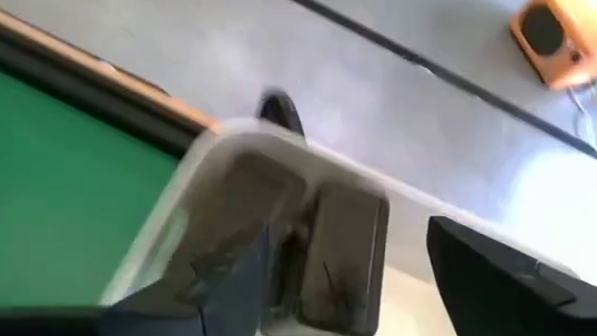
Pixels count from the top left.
**What's the z-distance of the surface at x=337, y=118 from the camera?**
approx. 1.37 metres

**Guess how far the surface at x=110, y=41 is from the lens.**
approx. 1.27 metres

**Range to the surface at x=381, y=61?**
approx. 1.57 metres

**At what distance from the camera does the surface at x=579, y=192 appear?**
approx. 1.53 metres

**How far away does the surface at x=362, y=62 sit from the point where this was shot?**
approx. 1.53 metres

